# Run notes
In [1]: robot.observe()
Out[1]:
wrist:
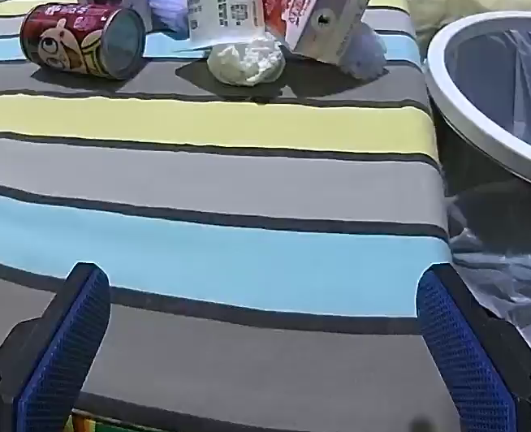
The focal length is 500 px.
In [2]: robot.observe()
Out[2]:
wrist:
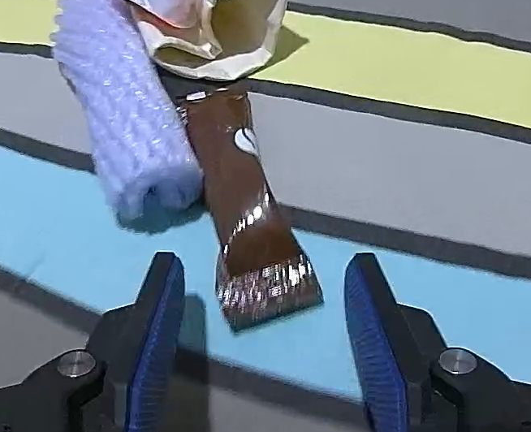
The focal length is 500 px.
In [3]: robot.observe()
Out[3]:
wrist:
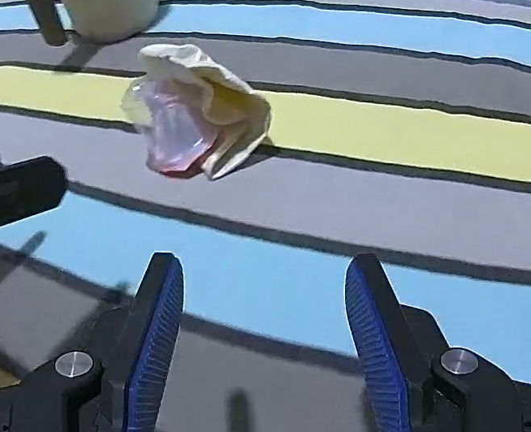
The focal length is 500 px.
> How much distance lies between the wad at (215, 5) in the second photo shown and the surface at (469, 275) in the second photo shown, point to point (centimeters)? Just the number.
12.9
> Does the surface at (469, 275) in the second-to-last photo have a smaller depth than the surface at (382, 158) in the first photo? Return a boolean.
true
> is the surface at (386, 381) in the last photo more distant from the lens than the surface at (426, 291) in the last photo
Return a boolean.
false
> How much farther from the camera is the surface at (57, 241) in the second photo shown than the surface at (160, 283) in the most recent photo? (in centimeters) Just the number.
4.8
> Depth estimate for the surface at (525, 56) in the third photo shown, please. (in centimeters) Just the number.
28.3
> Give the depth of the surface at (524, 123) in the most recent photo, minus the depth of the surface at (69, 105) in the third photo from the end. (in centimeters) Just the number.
-6.4
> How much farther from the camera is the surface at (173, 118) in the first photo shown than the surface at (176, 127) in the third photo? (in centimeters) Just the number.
4.0
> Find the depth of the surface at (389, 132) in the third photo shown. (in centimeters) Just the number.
25.7
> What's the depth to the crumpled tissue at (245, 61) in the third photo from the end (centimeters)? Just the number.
29.2
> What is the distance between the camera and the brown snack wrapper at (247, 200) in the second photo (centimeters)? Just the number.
14.2
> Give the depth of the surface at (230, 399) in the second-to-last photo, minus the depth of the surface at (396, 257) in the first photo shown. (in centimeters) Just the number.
-8.5
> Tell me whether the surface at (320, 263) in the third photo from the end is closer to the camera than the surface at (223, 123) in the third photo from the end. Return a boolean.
true
